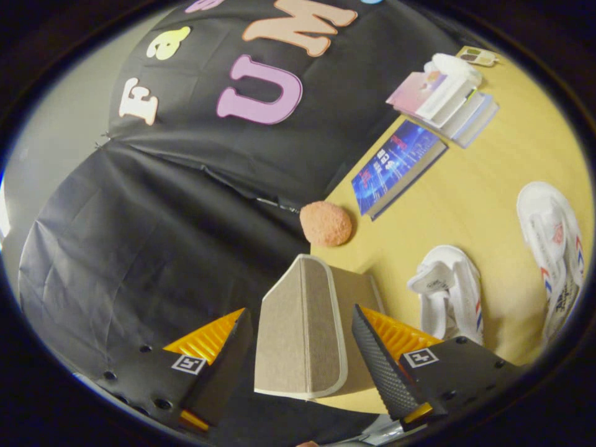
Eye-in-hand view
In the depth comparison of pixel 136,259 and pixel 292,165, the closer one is pixel 136,259.
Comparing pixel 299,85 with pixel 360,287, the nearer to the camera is pixel 360,287.
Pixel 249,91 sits 22 inches from the camera.
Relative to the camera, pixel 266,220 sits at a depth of 35 inches.
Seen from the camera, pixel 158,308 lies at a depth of 19 inches.
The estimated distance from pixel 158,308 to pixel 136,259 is 8 inches.
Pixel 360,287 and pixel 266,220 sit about 25 inches from each other.
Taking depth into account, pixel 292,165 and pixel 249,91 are 16 inches apart.
